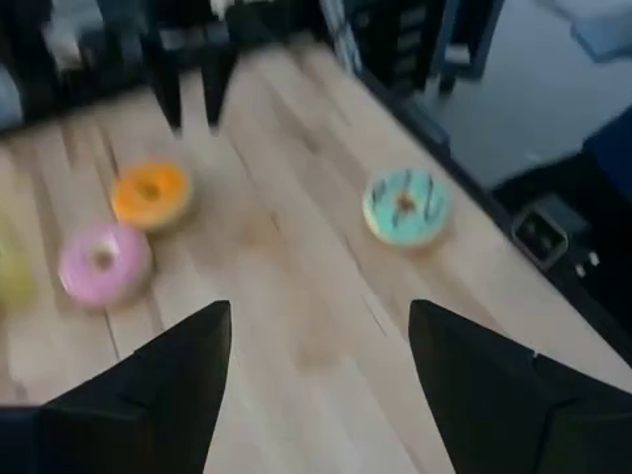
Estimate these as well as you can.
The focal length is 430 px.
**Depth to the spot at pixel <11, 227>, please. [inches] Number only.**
16.6

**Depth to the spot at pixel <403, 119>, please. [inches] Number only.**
19.4

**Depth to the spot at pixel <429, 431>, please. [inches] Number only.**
12.4

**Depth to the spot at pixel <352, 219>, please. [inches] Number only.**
16.5

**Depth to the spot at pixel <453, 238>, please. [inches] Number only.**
15.9

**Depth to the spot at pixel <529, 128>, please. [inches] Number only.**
59.5

